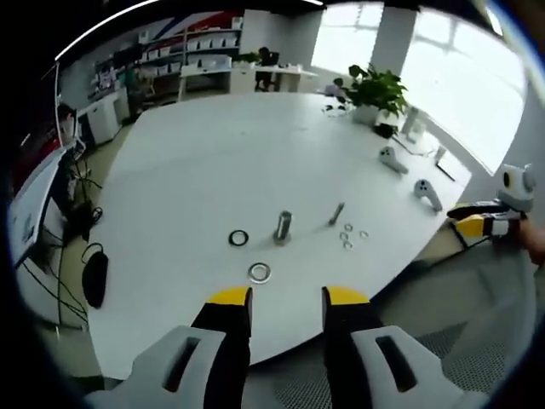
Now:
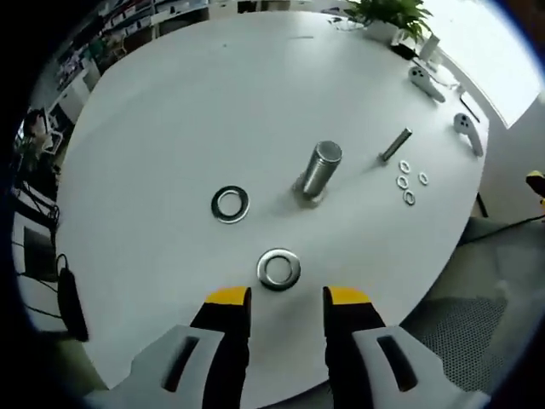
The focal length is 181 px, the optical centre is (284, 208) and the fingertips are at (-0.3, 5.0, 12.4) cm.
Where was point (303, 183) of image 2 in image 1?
[277, 231]
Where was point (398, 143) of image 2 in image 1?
[337, 213]
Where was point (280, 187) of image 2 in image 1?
[266, 233]
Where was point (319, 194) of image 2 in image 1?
[284, 238]
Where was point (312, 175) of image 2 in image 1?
[280, 228]
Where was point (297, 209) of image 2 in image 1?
[273, 245]
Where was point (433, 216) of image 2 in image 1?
[370, 258]
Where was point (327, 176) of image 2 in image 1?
[286, 229]
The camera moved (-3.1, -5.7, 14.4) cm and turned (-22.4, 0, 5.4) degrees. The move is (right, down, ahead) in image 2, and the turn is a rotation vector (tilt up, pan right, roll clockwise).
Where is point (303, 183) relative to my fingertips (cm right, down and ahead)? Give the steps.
Match in image 1: (277, 231)
Lens distortion: small
Corrected for the turn = (277, 231) rotated by (22.4, 0, -5.4) degrees = (276, 160)
Shift in x = 276 − 303 = -27 px
Pixels from centre = 276 − 284 = -8 px
Depth = (focal length × move right − pixels from centre × move ahead) / shift = (181 × (-3.1) − (-8) × 14.4) / (-27) = (-561.1 − (-115.2)) / (-27) = -445.9 / (-27) = 16.5 cm
Right of the camera = (x − centre x) × depth / focal length = (303 − 284) × 16.5 / 181 = 1.7 cm
Down from the camera = (y − centre y) × depth / focal length = (183 − 208) × 16.5 / 181 = -2.3 cm
Offset = (right, down, depth) − fingertips = (1.7, -2.3, 16.5) − (-0.3, 5.0, 12.4) = (2.0, -7.3, 4.1) cm
Between the fingers? no
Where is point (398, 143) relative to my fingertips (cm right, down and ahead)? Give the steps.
Match in image 1: (337, 213)
Lens distortion: too large to triangulate
Depth ≈ 15.8 cm
Right of the camera ≈ 12.3 cm
Down from the camera ≈ -7.0 cm
Offset = (right, down, depth) − fingertips = (12.3, -7.0, 15.8) − (-0.3, 5.0, 12.4) = (12.6, -12.0, 3.4) cm
Between the fingers? no
